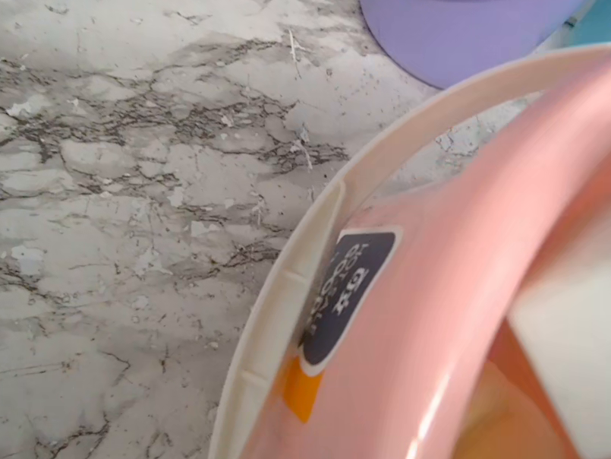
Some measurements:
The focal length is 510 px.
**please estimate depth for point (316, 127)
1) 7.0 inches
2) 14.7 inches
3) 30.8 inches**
2

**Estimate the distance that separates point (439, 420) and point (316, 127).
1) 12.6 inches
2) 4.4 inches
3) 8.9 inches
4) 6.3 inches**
1

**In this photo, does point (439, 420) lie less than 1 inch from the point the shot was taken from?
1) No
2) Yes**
1

